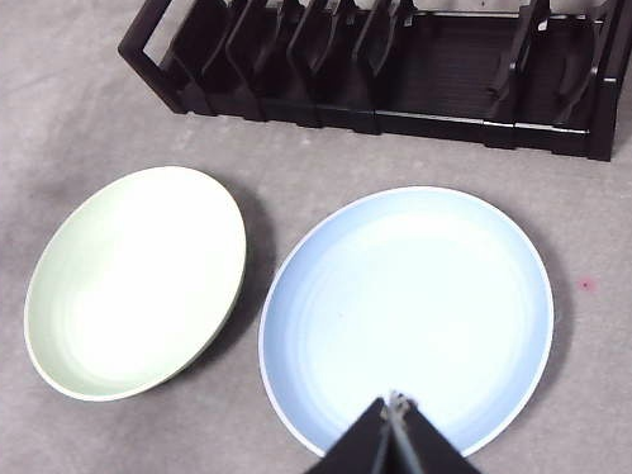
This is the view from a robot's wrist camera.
Question: Can you tell me the distance from the gripper's fingers to the blue plate at [408, 314]?
Answer: From the end effector fingertips to the blue plate at [408, 314] it is 268 mm.

Question: Can you confirm the jaws are lined up with the plate rack at [388, 61] to within 30 mm?
Answer: no

Question: how far forward must the claw go to be level with the plate rack at [388, 61]
Answer: Counting only the direction the gripper points, the plate rack at [388, 61] is ahead of the jaw tips by 402 mm.

